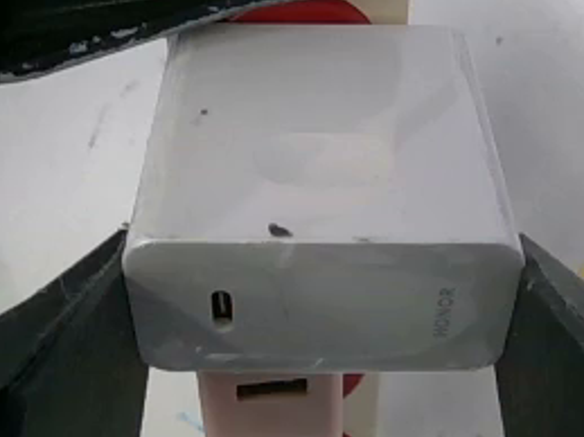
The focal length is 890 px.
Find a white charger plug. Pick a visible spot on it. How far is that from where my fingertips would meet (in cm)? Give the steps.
Where the fingertips would meet: at (325, 253), depth ≈ 14.9 cm
White charger plug: at (323, 224), depth ≈ 12.1 cm
Ahead = object depth − fingertip depth = 12.1 − 14.9 = -2.8 cm
Right of the fingertips ≈ 0.0 cm
Down from the fingertips ≈ -0.7 cm
Total distance = √(ahead² + right² + down²) = √((-2.8)² + 0.0² + (-0.7)²) = 2.9 cm
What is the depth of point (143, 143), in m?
0.415
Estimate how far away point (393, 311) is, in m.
0.125
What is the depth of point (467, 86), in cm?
14.5
